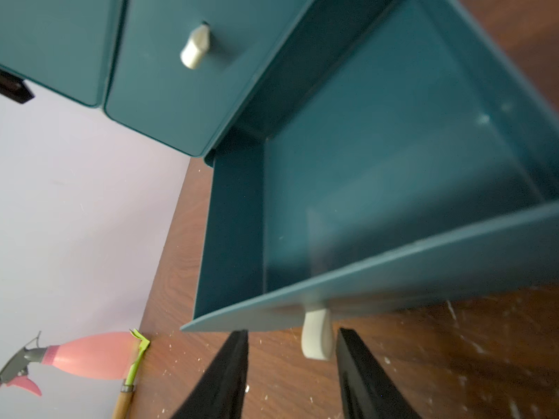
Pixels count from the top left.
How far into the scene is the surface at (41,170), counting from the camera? About 54.7 centimetres
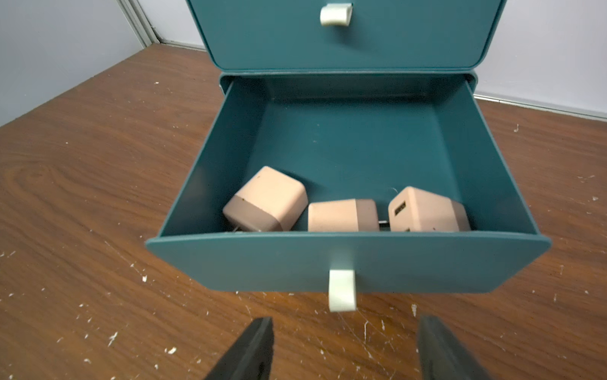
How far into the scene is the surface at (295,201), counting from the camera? About 18.0 centimetres
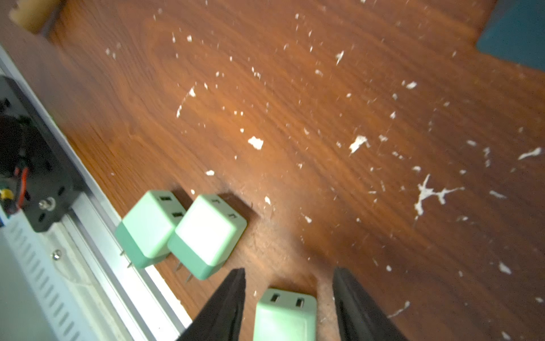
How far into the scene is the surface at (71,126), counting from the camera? About 22.1 centimetres
